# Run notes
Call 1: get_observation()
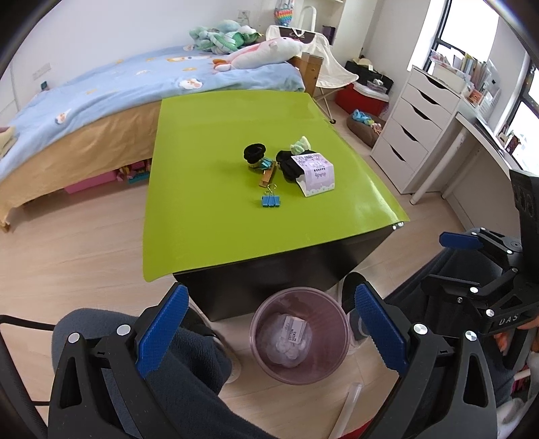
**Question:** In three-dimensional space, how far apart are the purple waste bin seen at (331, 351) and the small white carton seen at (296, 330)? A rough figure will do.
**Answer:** Approximately 135 millimeters.

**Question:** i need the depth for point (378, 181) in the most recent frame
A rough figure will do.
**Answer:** It's 411 millimeters away.

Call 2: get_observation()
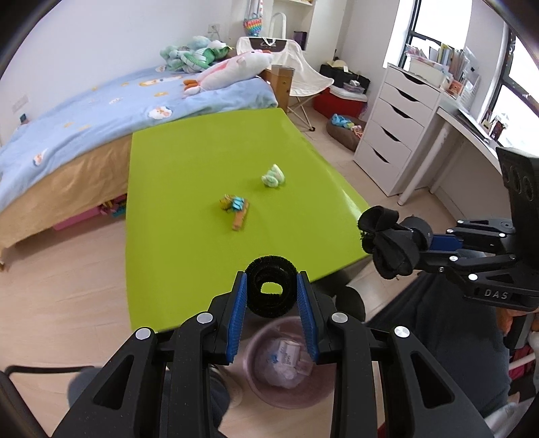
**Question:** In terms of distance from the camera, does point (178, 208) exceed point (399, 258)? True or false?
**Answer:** true

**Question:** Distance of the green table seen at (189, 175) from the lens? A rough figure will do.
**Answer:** 383 millimeters.

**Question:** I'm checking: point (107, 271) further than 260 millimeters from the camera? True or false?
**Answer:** true

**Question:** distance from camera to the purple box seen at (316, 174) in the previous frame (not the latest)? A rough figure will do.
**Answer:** Somewhere near 322 millimeters.

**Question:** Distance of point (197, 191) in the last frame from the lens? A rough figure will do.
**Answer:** Maybe 360 millimeters.

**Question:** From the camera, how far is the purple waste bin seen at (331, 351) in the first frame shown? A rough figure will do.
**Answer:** It's about 401 millimeters away.

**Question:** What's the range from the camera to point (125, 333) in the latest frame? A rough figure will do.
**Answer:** It's roughly 484 millimeters from the lens.

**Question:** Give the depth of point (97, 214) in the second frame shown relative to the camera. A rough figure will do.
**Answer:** Its depth is about 726 millimeters.

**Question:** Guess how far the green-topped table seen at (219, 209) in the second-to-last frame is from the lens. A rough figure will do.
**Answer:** The camera is 289 millimeters from the green-topped table seen at (219, 209) in the second-to-last frame.

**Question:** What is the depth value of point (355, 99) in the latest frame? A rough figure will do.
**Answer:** 1386 millimeters.

